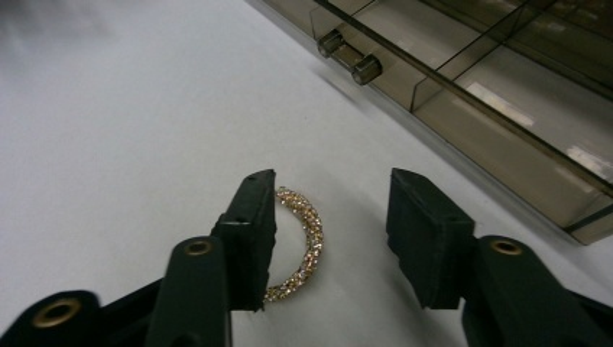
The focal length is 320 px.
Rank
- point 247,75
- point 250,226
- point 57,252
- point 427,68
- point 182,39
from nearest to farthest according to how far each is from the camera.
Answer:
point 250,226 → point 427,68 → point 57,252 → point 247,75 → point 182,39

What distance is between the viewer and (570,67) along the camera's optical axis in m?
0.138

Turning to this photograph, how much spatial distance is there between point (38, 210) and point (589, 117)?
0.809 feet

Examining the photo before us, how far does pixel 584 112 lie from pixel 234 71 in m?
0.164

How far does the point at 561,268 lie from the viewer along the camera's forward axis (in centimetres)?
10.4

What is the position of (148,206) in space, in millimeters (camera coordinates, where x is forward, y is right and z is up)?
(140, -70, -15)

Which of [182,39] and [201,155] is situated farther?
[182,39]

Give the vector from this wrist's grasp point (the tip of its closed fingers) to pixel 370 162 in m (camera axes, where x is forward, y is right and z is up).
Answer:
(0.021, 0.019, 0.011)

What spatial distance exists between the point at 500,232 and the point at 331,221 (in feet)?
0.200

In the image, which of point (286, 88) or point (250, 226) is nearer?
point (250, 226)

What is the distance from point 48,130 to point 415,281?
0.203 meters

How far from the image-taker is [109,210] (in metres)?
0.142

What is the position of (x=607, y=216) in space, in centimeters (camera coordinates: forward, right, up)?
(9.0, 8.7, -1.2)

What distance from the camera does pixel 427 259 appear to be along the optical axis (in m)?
0.073

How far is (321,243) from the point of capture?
0.118m

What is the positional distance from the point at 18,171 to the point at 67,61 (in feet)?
0.276

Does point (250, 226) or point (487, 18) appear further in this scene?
point (487, 18)

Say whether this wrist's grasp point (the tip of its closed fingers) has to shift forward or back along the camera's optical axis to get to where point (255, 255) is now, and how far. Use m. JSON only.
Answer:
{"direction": "back", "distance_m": 0.042}

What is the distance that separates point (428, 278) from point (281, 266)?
0.060 metres

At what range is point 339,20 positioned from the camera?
14.2cm

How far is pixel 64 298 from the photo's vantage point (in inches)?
2.21

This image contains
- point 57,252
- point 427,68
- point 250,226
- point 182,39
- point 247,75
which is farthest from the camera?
point 182,39

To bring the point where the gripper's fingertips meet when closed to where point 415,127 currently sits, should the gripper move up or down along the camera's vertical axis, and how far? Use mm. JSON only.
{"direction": "up", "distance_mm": 27}

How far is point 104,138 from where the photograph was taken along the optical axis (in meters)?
0.165

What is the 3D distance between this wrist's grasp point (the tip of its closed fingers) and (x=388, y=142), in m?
0.042

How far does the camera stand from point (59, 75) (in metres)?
0.198

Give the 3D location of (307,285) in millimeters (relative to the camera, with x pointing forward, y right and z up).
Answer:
(113, 0, -41)
